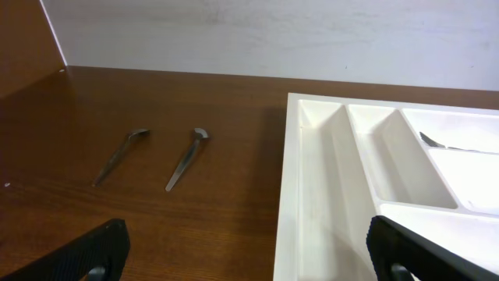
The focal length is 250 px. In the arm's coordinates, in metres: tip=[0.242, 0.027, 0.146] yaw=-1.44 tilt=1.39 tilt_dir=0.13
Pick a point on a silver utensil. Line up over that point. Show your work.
Silver utensil: pixel (199, 133)
Where the gripper would land: below the picture
Offset right in the picture: about -0.079 m
Offset up in the picture: about 0.286 m
Picture right, in the arm's axes = (cos(yaw), sin(yaw)) = (cos(-1.44), sin(-1.44)) = (0.130, -0.991)
Picture up, in the arm's axes = (-sin(yaw), cos(yaw)) = (0.991, 0.130)
Move = offset right * picture right + offset up * picture up = -0.079 * (0.130, -0.991) + 0.286 * (0.991, 0.130) = (0.273, 0.115) m
New position = tip + move = (0.242, 0.027) + (0.273, 0.115) = (0.515, 0.142) m
Distance to move = sqrt(0.273^2 + 0.115^2) = 0.296 m
Lined up already (within 0.02 m)? 0.296 >= 0.02, so no
